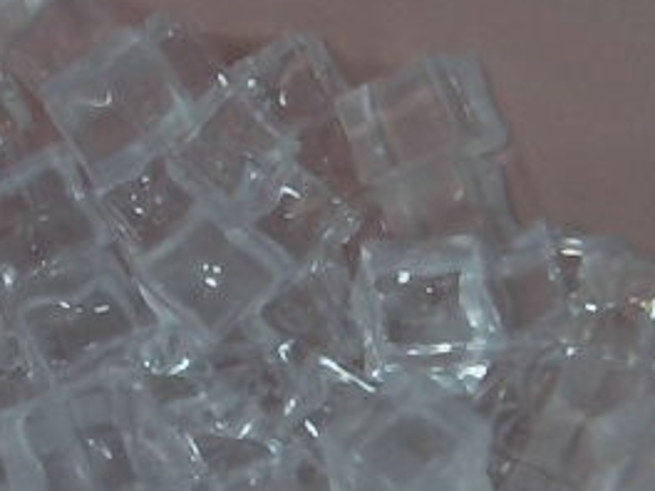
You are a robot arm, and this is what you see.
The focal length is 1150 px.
Calculate the distance from the spot at (596, 407) to the spot at (194, 187). (in centimeters) Leave out the unit.
8.4
How far away from the viewer does the spot at (383, 271) sit? (in centimeters) Leave out the unit.
22.1
Based on this photo, what's the distance between the spot at (217, 13) and the spot at (383, 271)? (in centimeters) Leave out the unit.
7.0
Let me check the distance from the spot at (423, 336) to the spot at (182, 68). (in centimeters) Leave out the unit.
7.7
What's the camera's distance to the spot at (437, 259)? (in centimeters) Leave out the unit.
22.1
Camera-to-spot at (182, 68) range? (in centimeters) Leave out the unit.
24.3
how about the spot at (194, 187), is it farther than 56 cm from the camera
Yes or no?
No
